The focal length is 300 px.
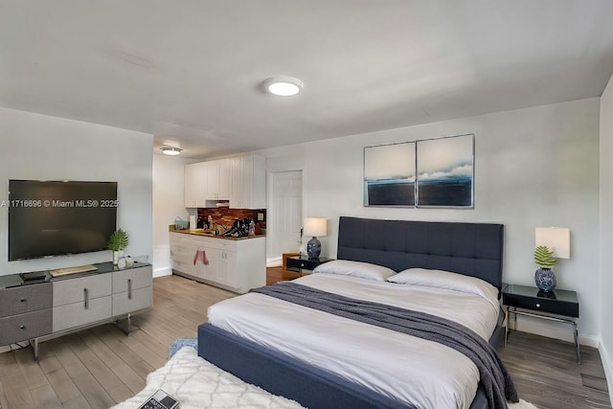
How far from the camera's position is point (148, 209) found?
4125mm

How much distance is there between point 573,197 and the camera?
2891 millimetres

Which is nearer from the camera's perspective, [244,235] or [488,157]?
[488,157]

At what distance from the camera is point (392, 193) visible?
3898 mm

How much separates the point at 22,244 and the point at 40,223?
249 mm

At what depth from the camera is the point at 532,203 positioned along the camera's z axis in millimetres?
3070

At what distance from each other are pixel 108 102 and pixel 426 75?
9.35ft

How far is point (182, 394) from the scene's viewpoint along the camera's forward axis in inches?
70.6

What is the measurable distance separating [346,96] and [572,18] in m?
1.54

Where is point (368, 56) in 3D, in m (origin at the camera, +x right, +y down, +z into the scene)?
(0.41, -0.98, 1.98)

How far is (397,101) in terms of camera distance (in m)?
2.83

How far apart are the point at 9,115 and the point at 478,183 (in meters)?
4.99

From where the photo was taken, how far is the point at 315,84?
2.44 metres

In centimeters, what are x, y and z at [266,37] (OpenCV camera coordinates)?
(-23, -97, 174)

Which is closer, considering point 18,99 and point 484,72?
point 484,72

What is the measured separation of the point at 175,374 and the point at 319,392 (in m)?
1.02

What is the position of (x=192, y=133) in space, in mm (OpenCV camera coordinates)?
(-1566, -978, 4113)

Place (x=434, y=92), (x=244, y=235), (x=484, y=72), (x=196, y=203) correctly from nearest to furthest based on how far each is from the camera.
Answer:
(x=484, y=72)
(x=434, y=92)
(x=244, y=235)
(x=196, y=203)

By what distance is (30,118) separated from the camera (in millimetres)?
3137

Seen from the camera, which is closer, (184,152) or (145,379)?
(145,379)

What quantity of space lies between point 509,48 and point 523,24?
0.88ft

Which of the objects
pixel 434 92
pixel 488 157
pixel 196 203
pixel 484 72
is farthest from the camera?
pixel 196 203

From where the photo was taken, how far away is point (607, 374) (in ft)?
7.62
